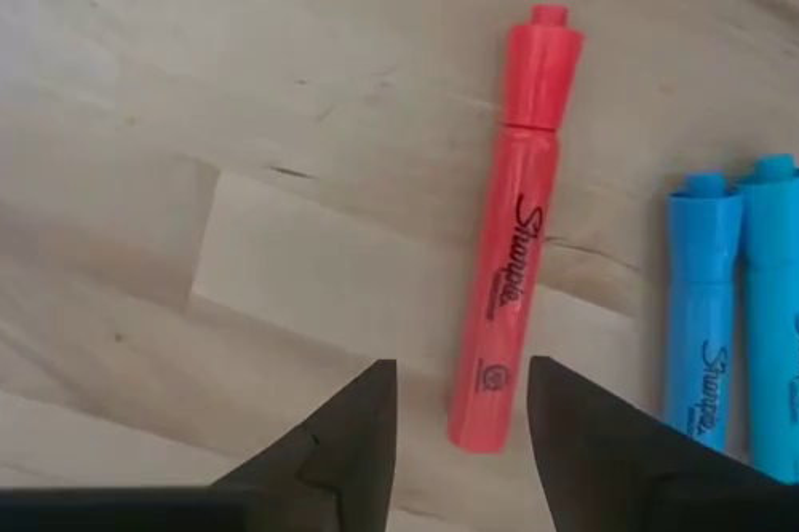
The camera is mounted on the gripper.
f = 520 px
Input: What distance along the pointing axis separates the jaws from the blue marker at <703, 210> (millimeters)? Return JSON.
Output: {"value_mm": 38}
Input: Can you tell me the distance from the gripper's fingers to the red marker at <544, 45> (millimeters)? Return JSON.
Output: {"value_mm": 81}
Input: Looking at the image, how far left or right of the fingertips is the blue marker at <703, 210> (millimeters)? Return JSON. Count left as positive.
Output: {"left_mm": -64}
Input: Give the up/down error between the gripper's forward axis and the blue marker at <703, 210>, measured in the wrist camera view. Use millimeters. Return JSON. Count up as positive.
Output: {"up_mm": 28}
